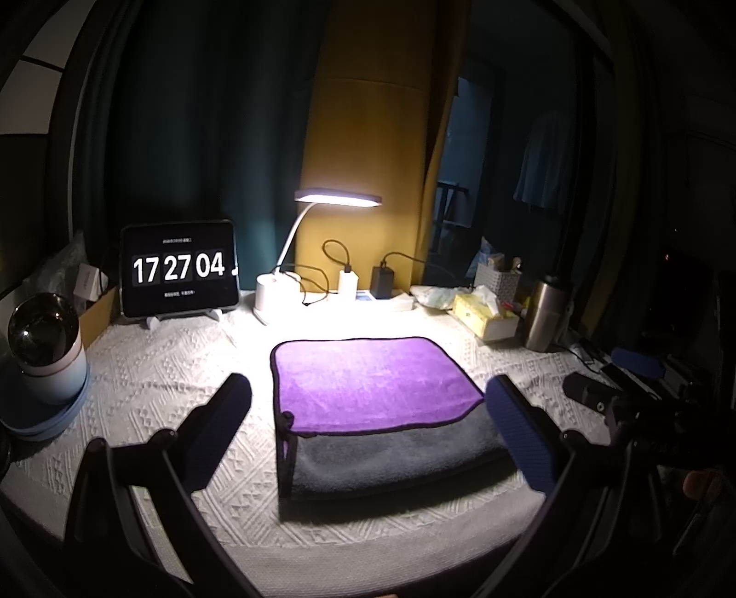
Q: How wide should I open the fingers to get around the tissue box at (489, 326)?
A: 2.4 inches
